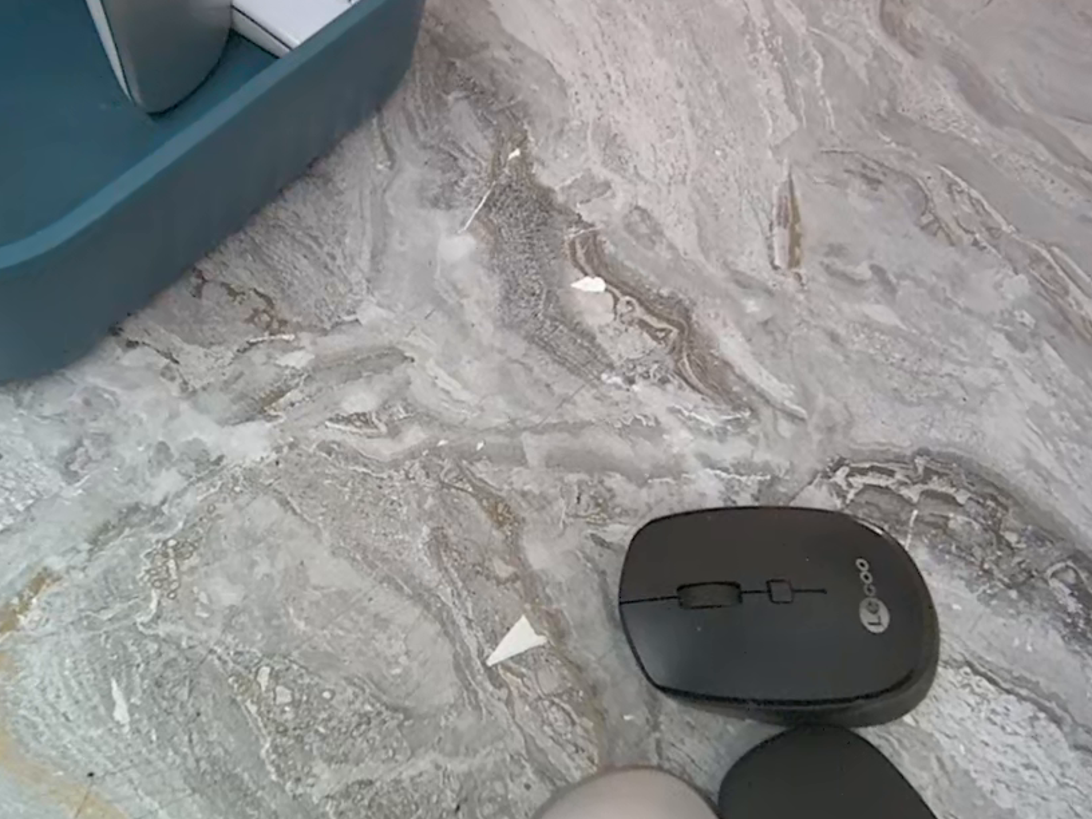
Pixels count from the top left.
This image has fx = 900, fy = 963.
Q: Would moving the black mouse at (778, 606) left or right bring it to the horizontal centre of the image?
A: left
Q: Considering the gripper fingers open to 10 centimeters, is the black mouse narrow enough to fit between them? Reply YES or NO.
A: YES
